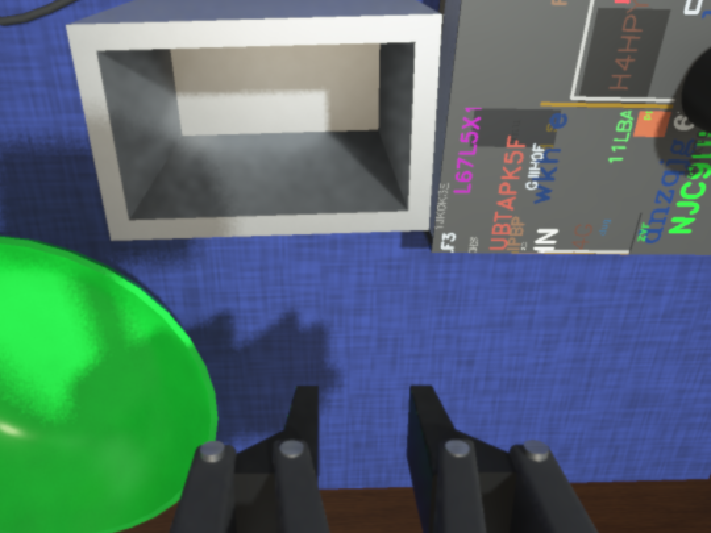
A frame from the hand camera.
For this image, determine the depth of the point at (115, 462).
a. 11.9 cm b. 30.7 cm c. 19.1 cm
b. 30.7 cm
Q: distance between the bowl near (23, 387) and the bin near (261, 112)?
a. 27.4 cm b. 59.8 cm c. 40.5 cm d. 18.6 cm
d. 18.6 cm
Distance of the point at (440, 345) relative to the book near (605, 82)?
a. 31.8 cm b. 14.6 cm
b. 14.6 cm
